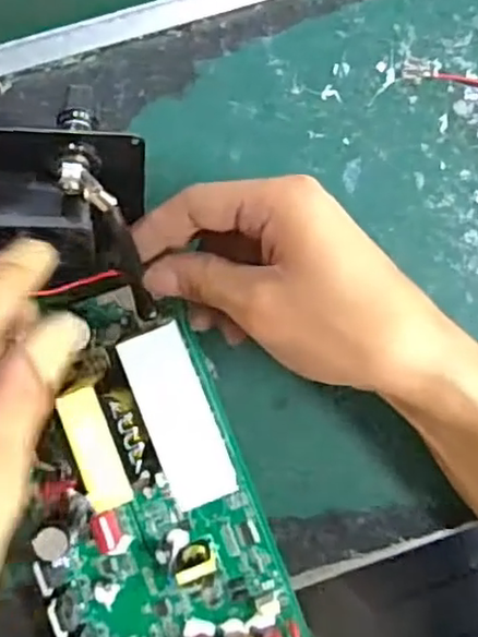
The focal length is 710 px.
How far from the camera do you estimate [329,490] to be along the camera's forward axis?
34.1cm

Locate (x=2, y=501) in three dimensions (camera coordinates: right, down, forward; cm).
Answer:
(-7.0, 5.3, 22.3)

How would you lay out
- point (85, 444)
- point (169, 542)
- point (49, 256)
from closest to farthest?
point (49, 256) < point (85, 444) < point (169, 542)

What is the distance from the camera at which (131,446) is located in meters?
0.289

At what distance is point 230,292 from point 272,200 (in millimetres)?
41

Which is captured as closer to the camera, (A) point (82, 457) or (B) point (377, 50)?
(A) point (82, 457)

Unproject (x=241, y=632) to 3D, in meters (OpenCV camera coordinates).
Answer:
(0.002, 0.139, 0.340)

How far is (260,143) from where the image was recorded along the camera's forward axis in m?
0.337

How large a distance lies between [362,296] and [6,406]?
0.412ft

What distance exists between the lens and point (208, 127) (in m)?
0.336

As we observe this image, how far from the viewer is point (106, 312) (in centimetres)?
32.7

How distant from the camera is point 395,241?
339mm

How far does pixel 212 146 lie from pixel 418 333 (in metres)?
0.140

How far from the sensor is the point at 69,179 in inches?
10.03

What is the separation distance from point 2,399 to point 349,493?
0.177m

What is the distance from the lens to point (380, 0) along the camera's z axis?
337mm

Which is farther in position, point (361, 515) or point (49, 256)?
point (361, 515)

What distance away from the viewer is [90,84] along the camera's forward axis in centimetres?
33.6

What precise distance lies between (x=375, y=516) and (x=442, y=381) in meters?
0.106

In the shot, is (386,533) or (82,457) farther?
(386,533)

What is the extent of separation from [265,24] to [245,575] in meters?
0.261

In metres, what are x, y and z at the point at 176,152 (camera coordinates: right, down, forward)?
(-0.030, -0.080, 0.335)

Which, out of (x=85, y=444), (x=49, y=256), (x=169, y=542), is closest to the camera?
(x=49, y=256)
